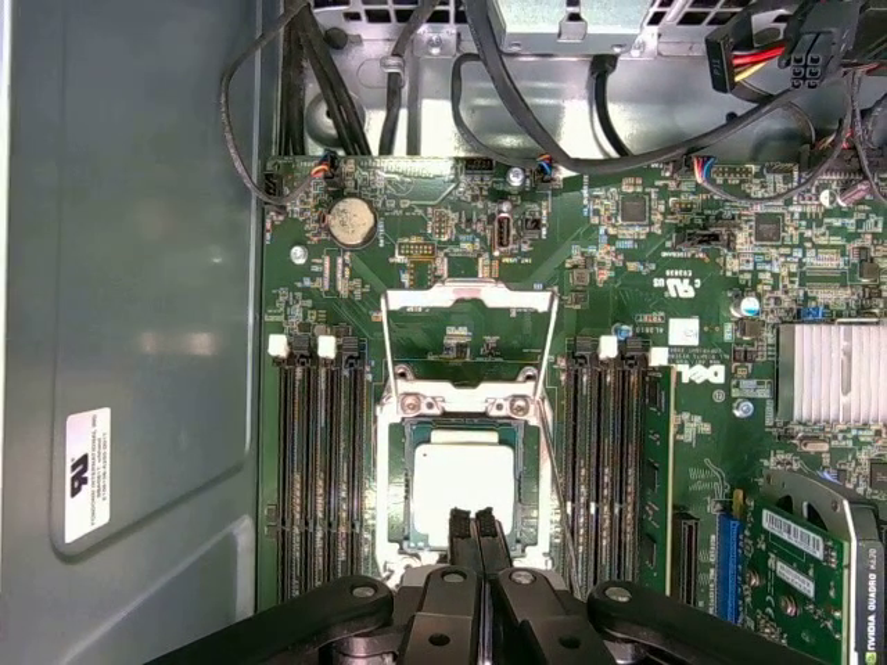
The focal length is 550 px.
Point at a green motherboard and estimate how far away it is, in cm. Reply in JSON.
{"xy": [654, 345], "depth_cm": 24.2}
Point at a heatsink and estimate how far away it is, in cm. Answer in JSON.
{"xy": [833, 366], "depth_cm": 23.1}
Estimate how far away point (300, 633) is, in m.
0.092
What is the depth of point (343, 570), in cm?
24.4
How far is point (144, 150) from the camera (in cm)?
15.8
